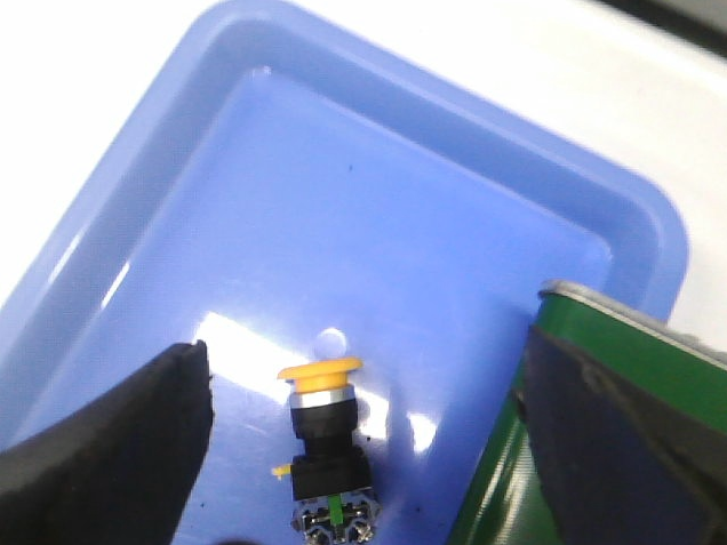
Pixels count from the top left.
Need the closer of the button @ [327, 450] and the blue tray @ [479, 136] to the camera.
Answer:
The button.
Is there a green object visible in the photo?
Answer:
Yes, a green object is visible.
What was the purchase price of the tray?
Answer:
The photo cannot show that.
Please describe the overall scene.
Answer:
A blue tray with a raised rim rests on a pale surface. It holds a small black item with an orange top, and a green object with a silvery edge is at the lower right. Two dark, blurry gripper fingers extend in from the lower left and lower right.
Where along the depth axis is the point at [293, 202], counting from the camera, in millimetres?
Answer:
Looks like 286 mm.
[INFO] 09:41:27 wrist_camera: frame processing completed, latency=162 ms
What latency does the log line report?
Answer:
162 ms
